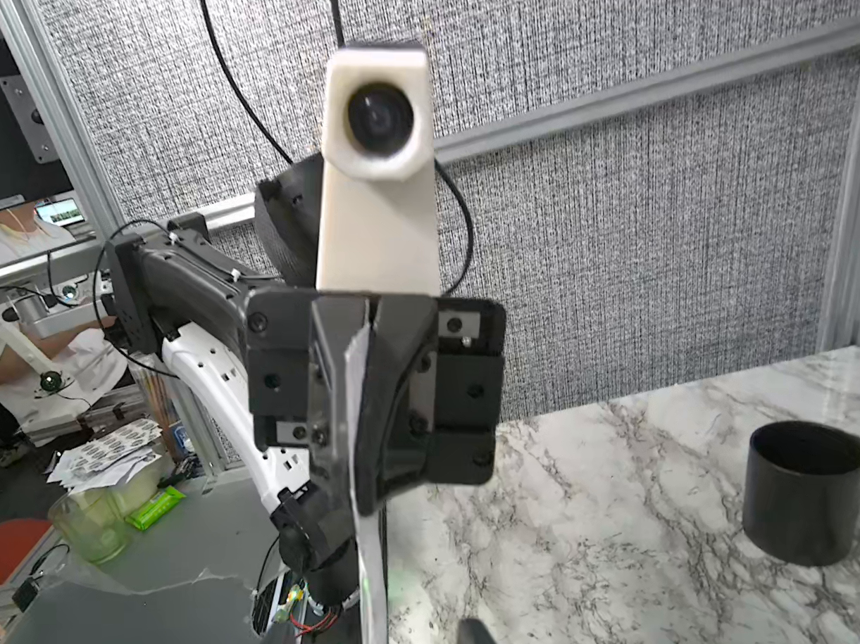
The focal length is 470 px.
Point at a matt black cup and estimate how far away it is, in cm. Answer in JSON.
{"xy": [791, 473], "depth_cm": 41.5}
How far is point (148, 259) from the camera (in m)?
0.424
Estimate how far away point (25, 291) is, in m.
0.789
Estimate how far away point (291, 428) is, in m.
0.199
